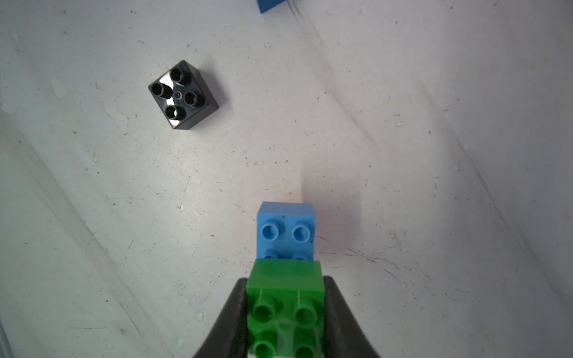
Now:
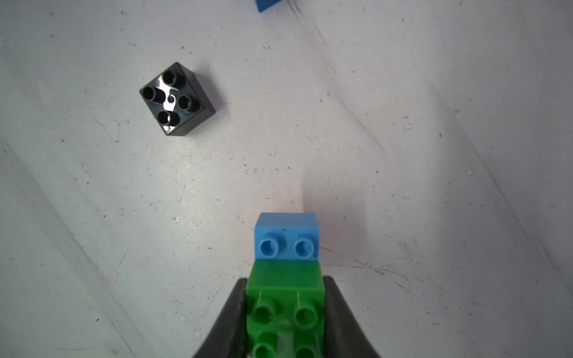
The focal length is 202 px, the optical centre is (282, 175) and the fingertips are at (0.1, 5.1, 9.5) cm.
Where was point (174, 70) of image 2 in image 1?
[180, 67]
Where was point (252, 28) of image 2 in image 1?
[254, 28]
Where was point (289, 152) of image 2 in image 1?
[287, 147]
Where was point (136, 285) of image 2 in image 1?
[143, 269]
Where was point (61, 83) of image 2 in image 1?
[73, 78]
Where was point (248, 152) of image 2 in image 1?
[249, 146]
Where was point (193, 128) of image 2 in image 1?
[198, 122]
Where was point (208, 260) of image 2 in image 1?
[211, 247]
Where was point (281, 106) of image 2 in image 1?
[280, 103]
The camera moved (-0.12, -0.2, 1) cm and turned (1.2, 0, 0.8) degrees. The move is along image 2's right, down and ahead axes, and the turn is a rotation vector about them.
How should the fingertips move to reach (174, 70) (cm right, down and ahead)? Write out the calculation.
In image 1: (180, 67)
Lens distortion: small
Corrected for the turn = (180, 67) rotated by (-1.2, 0, -0.8) degrees = (180, 74)
Parallax in x = 180 - 174 = 6 px, too small to triangulate
Depth by eye ≈ 12.5 cm
Right of the camera ≈ -6.8 cm
Down from the camera ≈ -6.1 cm
Offset = (right, down, depth) - fingertips = (-6.8, -6.1, 12.5) - (0.1, 5.1, 9.5) = (-6.9, -11.2, 3.0) cm
Between the fingers? no
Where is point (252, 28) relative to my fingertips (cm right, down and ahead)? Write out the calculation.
In image 1: (254, 28)
Lens distortion: small
Corrected for the turn = (254, 28) rotated by (-1.2, 0, -0.8) degrees = (252, 35)
Parallax in y = 35 - 28 = 7 px, too small to triangulate
Depth by eye ≈ 13.7 cm
Right of the camera ≈ -2.1 cm
Down from the camera ≈ -9.3 cm
Offset = (right, down, depth) - fingertips = (-2.1, -9.3, 13.7) - (0.1, 5.1, 9.5) = (-2.2, -14.4, 4.2) cm
Between the fingers? no
